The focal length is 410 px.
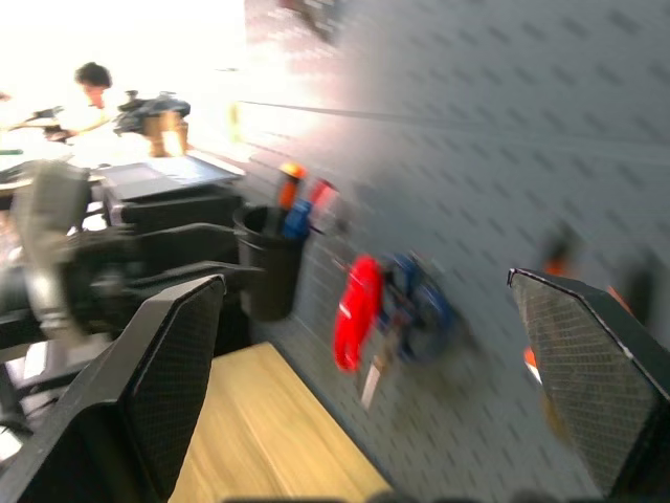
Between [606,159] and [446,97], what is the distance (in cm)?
11.9

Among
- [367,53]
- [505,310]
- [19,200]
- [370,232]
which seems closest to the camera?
[19,200]

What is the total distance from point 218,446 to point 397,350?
291 millimetres

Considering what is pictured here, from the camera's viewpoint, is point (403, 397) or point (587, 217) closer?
point (587, 217)

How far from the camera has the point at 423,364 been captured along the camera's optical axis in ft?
1.213

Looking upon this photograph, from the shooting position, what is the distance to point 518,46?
24.4cm

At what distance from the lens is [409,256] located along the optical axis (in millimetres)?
360

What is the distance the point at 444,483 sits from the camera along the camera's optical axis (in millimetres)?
376

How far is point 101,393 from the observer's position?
61 millimetres

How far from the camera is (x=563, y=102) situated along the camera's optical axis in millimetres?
229

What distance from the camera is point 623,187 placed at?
213 mm

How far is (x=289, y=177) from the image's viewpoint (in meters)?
0.409

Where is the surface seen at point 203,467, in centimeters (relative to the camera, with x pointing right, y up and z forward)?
(-14.5, -25.0, 47.2)

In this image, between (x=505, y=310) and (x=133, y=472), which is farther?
(x=505, y=310)

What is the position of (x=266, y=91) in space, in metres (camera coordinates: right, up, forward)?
(-0.086, 0.217, 0.559)

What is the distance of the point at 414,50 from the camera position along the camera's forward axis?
1.028 feet

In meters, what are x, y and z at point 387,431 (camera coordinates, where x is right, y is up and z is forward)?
(0.063, -0.195, 0.445)

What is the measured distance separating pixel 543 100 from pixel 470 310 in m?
0.153

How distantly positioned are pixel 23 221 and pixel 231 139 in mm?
548

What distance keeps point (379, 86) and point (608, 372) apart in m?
0.329

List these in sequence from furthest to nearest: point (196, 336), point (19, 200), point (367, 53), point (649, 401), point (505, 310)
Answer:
point (367, 53) > point (505, 310) > point (19, 200) > point (196, 336) > point (649, 401)

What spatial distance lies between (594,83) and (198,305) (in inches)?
9.19

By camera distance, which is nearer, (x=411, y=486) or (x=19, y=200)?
(x=19, y=200)
